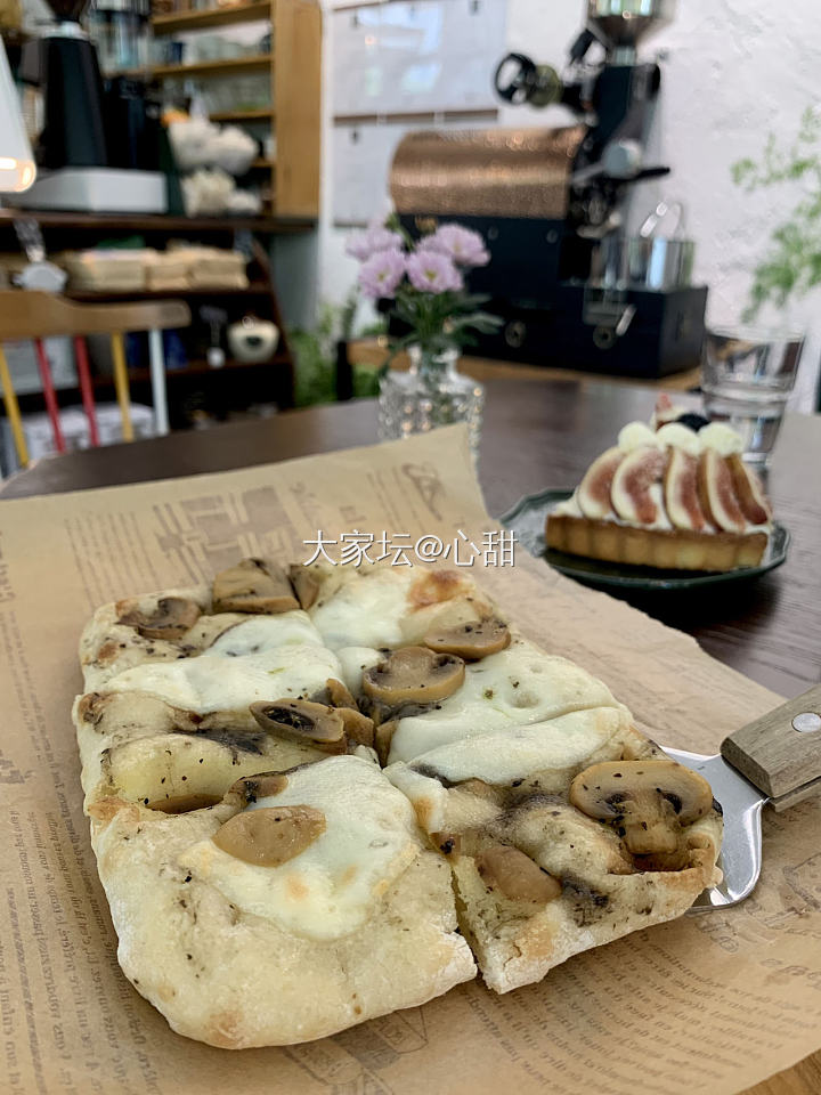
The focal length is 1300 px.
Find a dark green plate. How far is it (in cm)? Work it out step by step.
Pixel: (617, 570)
Edge pixels: (505, 527), (779, 566)
Size in pixels = √((779 - 505)² + (566 - 527)²) = 277 px
Actual size ≈ 14.8 cm
Distance = focal length · actual size / size in pixels = 1300 · 14.8 / 277 = 69.5 cm
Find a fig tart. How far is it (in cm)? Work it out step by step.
Pixel: (668, 501)
Edge pixels: (554, 510), (764, 492)
Size in pixels = √((764 - 554)² + (510 - 492)²) = 211 px
Actual size ≈ 11.5 cm
Distance = focal length · actual size / size in pixels = 1300 · 11.5 / 211 = 70.9 cm
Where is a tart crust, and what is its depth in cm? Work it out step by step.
Pixel: (655, 545)
Edge pixels: (545, 534), (762, 554)
Size in pixels = √((762 - 545)² + (554 - 534)²) = 218 px
Actual size ≈ 11.7 cm
Distance = focal length · actual size / size in pixels = 1300 · 11.7 / 218 = 69.8 cm
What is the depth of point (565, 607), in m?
0.656
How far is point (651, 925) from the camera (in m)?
0.467
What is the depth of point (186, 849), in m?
0.465
